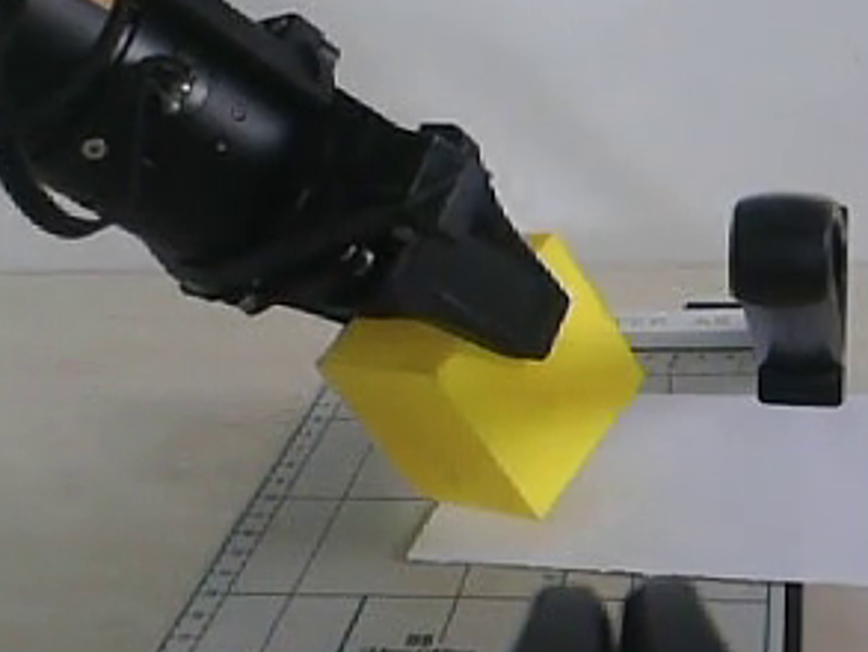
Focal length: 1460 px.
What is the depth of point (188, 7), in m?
0.343
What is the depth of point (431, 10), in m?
0.668
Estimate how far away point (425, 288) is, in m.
0.372
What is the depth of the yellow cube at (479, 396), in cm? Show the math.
Physical size ≈ 8.1 cm
Edges: (391, 458), (608, 308)
Apparent size = √((608 - 391)² + (458 - 308)²) = 264 px
Depth = focal length · physical size / apparent size = 1460 · 8.1 / 264 = 44.8 cm
